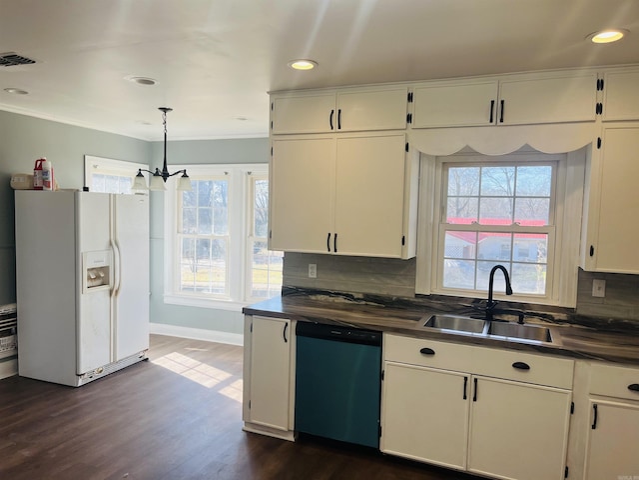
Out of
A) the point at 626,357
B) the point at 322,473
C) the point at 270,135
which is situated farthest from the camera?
the point at 270,135

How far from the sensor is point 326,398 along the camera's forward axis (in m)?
2.96

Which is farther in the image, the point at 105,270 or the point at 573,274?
the point at 105,270

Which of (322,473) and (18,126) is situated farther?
(18,126)

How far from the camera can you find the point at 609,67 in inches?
102

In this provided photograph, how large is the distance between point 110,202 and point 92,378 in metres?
1.59

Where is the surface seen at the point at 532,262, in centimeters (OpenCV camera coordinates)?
(145, 15, 312)

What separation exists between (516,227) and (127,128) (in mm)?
4074

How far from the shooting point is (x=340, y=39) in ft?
7.36

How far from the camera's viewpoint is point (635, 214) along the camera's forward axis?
2588 millimetres

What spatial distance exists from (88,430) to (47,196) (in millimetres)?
2011

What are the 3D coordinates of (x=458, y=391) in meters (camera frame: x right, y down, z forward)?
(0.80, 0.87, 2.64)

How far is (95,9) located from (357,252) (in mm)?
2021

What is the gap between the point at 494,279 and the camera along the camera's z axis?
321 cm

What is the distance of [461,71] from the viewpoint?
9.05 ft

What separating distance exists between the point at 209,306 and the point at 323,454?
2949 millimetres

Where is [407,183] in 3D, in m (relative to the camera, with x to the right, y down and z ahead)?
(0.58, -0.37, 3.02)

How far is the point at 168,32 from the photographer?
2.20m

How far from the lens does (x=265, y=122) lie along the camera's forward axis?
451 centimetres

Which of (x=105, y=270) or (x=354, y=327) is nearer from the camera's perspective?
(x=354, y=327)

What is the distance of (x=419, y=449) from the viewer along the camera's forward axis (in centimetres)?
276

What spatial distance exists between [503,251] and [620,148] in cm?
95

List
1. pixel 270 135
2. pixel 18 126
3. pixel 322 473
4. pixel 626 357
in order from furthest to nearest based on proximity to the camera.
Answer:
pixel 18 126
pixel 270 135
pixel 322 473
pixel 626 357
